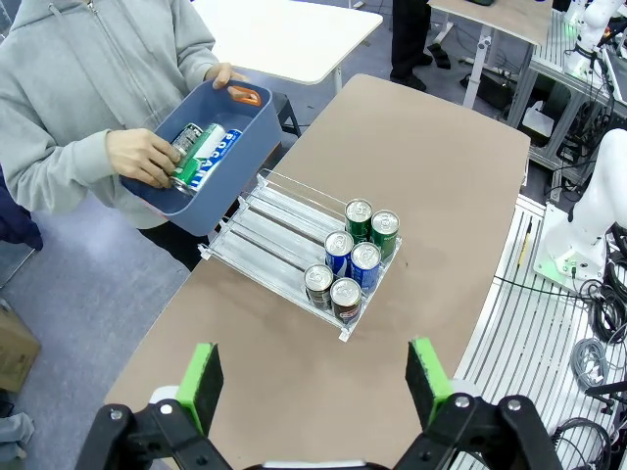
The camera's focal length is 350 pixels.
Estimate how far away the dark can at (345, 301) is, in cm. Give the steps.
True span ≈ 4.9 cm
Edge pixels: (331, 301), (361, 301)
Span in pixels = 361 − 331 = 30 px
Depth = focal length × true span / span in pixels = 350 × 4.9 / 30 = 57.2 cm
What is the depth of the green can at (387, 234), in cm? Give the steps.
True span ≈ 4.7 cm
Edge pixels: (371, 234), (397, 235)
Span in pixels = √((397 − 371)² + (235 − 234)²) = 26 px
Depth = focal length × true span / span in pixels = 350 × 4.7 / 26 = 63.3 cm
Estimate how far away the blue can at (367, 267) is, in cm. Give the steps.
True span ≈ 4.7 cm
Edge pixels: (351, 267), (378, 267)
Span in pixels = 378 − 351 = 27 px
Depth = focal length × true span / span in pixels = 350 × 4.7 / 27 = 60.9 cm
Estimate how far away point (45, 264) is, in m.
1.86
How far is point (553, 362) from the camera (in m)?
0.71
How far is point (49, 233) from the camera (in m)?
1.99
